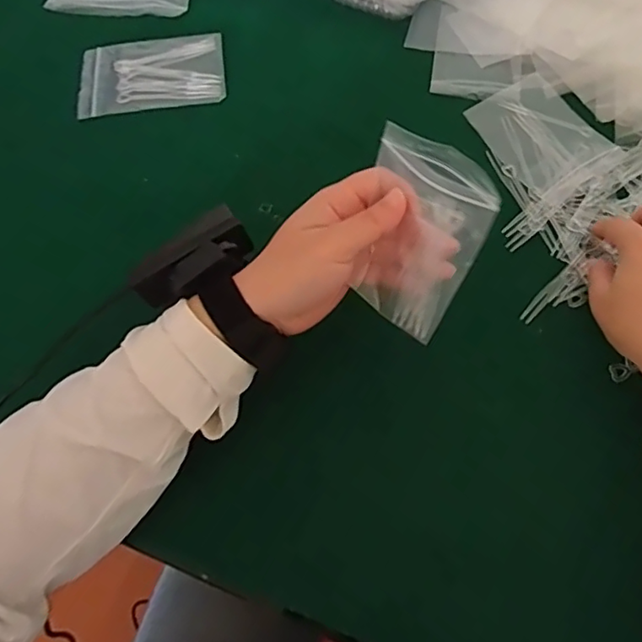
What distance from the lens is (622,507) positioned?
0.412 metres

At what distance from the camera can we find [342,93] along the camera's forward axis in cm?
46.9

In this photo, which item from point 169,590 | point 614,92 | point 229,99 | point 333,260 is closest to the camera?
point 333,260

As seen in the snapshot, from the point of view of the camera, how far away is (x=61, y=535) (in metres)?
0.344

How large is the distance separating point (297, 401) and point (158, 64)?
326mm

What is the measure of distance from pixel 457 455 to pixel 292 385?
0.520 feet

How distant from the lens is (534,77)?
0.450 meters

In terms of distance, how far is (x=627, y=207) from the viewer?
1.294 feet

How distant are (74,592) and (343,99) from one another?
0.526m

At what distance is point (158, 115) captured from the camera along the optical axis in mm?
486

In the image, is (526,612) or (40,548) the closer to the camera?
(40,548)

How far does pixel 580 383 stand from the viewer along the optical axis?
45.5 cm

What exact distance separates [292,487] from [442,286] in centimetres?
26.8

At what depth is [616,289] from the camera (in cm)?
32.7

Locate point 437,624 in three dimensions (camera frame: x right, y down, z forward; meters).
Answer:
(0.096, 0.233, 0.474)

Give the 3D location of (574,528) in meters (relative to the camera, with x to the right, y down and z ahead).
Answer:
(0.197, 0.157, 0.434)

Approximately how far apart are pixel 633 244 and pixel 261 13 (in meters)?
0.404

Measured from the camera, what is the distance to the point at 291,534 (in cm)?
52.3

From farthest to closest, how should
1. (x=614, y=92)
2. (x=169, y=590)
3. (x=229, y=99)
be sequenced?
1. (x=169, y=590)
2. (x=229, y=99)
3. (x=614, y=92)

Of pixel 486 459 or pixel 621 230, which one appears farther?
pixel 486 459

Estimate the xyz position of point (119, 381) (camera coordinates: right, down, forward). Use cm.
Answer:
(-10.6, 2.9, 33.8)

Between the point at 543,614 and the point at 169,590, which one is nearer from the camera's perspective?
the point at 543,614

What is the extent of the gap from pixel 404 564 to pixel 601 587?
15.9cm
